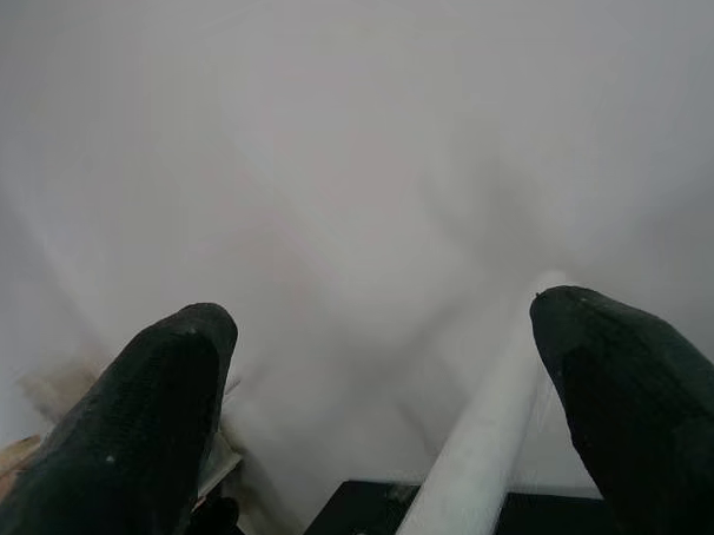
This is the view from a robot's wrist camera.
Estimate how far from the lens the spot at (639, 388) is. (in inches) Number only. 2.7
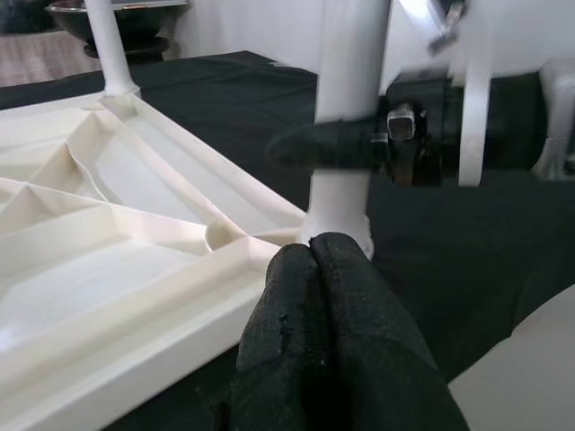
Estimate how far from the lens the spot at (124, 152) is. (in inches) Number only. 16.5
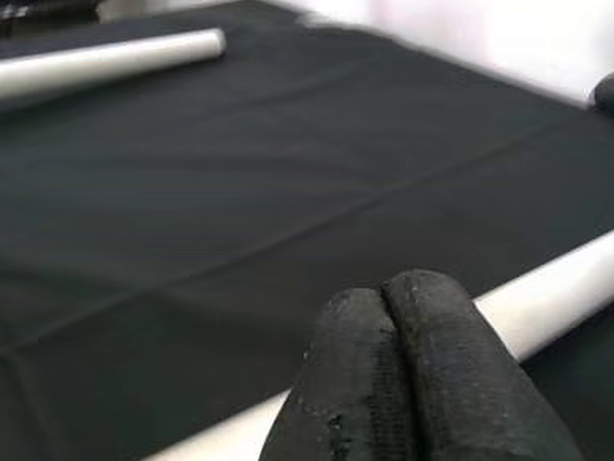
Estimate how far from the lens the spot at (265, 149) is. (in inches) Number only. 18.9
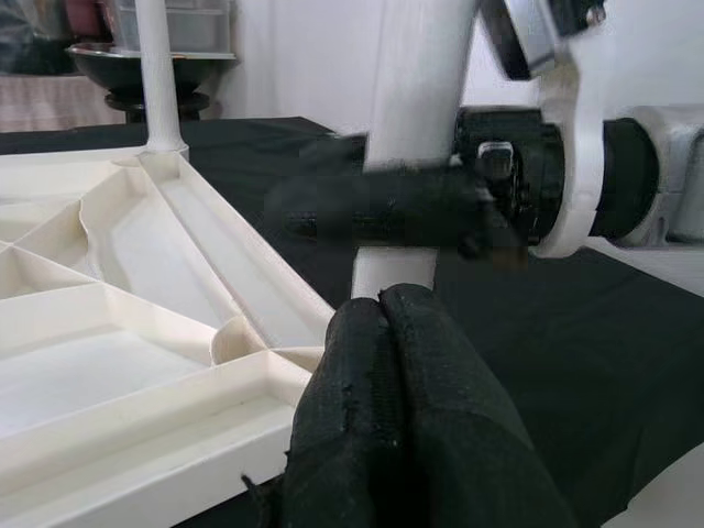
Estimate how far from the lens the spot at (270, 369) is. (in inches) Number only. 8.6
